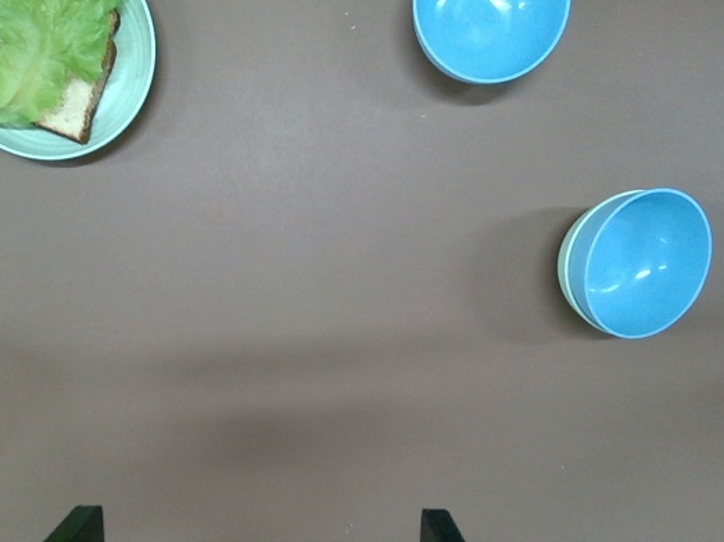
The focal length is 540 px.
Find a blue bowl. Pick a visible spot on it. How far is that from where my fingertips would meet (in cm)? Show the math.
Where the fingertips would meet: pixel (264, 521), depth ≈ 16.4 cm
Blue bowl: pixel (641, 261), depth ≈ 51.8 cm
Forward = object depth − fingertip depth = 51.8 − 16.4 = 35.4 cm
Right of the fingertips ≈ 34.4 cm
Down from the fingertips ≈ -11.7 cm
Distance = √(forward² + right² + down²) = √(35.4² + 34.4² + (-11.7)²) = 50.7 cm
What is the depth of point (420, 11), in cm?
47.3
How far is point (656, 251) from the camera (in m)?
0.510
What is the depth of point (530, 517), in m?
0.579
